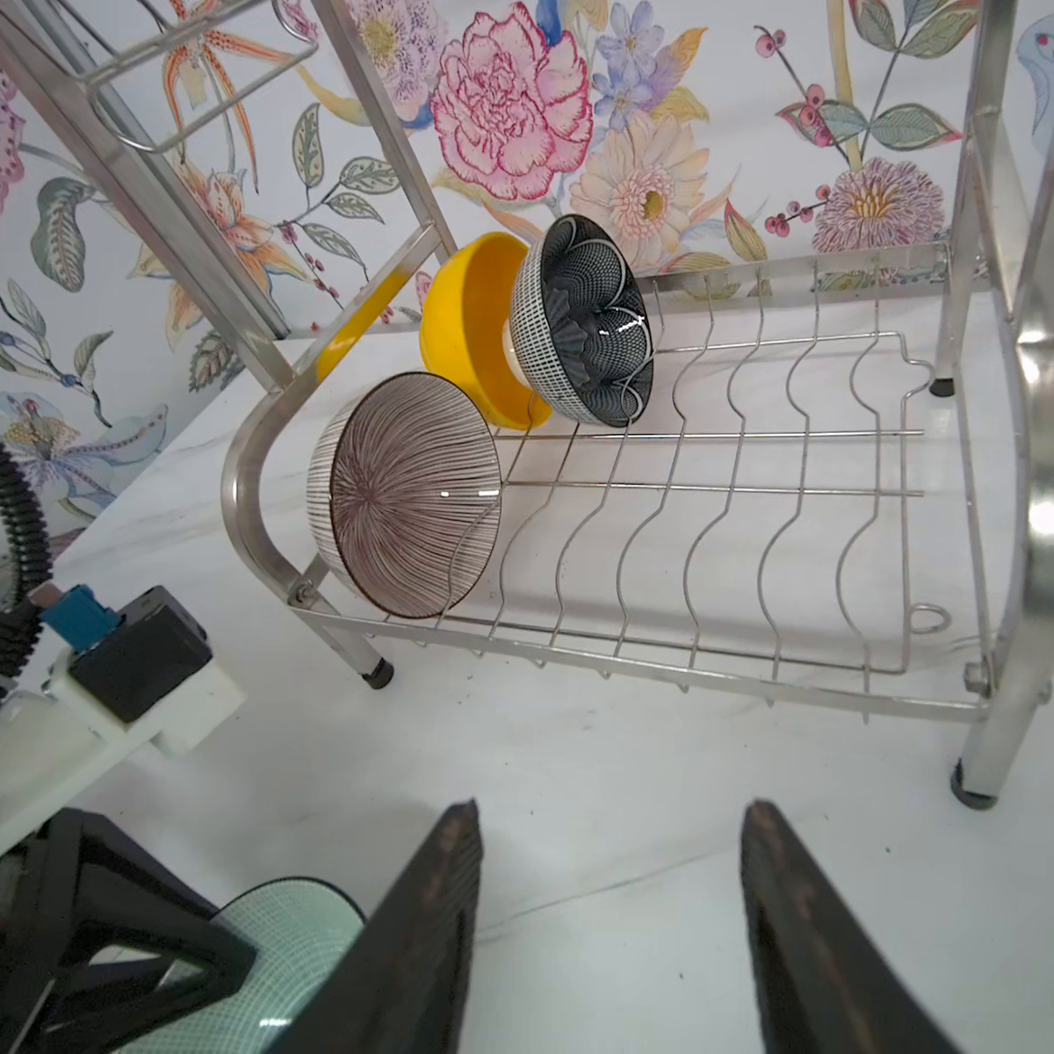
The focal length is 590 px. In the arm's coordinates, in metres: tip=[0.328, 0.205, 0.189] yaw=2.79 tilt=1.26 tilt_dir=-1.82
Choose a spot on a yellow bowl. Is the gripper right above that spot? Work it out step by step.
Yellow bowl: pixel (469, 301)
Going straight down, the gripper lands at: (739, 995)
Gap right in the image ≈ -0.084 m
Gap up in the image ≈ 0.272 m
Image right, in the arm's axes = (cos(yaw), sin(yaw)) = (cos(2.79), sin(2.79)) = (-0.939, 0.344)
Image up, in the arm's axes = (-sin(yaw), cos(yaw)) = (-0.344, -0.939)
Move = gap right × image right + gap up × image up = -0.084 × (-0.939, 0.344) + 0.272 × (-0.344, -0.939) = (-0.015, -0.284) m
Target = tip + move = (0.328, 0.205) + (-0.015, -0.284) = (0.313, -0.079) m
Length of the move = √((-0.015)² + (-0.284)²) = 0.284 m
Lined up (within 0.02 m)? 0.284 ≥ 0.02, so no
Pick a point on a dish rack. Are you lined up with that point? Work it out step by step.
Dish rack: pixel (779, 444)
Going straight down, the gripper lands at: (739, 995)
Gap right in the image ≈ 0.072 m
Gap up in the image ≈ 0.261 m
Image right, in the arm's axes = (cos(yaw), sin(yaw)) = (cos(2.79), sin(2.79)) = (-0.939, 0.344)
Image up, in the arm's axes = (-sin(yaw), cos(yaw)) = (-0.344, -0.939)
Move = gap right × image right + gap up × image up = 0.072 × (-0.939, 0.344) + 0.261 × (-0.344, -0.939) = (-0.157, -0.220) m
Target = tip + move = (0.328, 0.205) + (-0.157, -0.220) = (0.171, -0.015) m
Length of the move = √((-0.157)² + (-0.220)²) = 0.270 m
Lined up (within 0.02 m)? 0.270 ≥ 0.02, so no
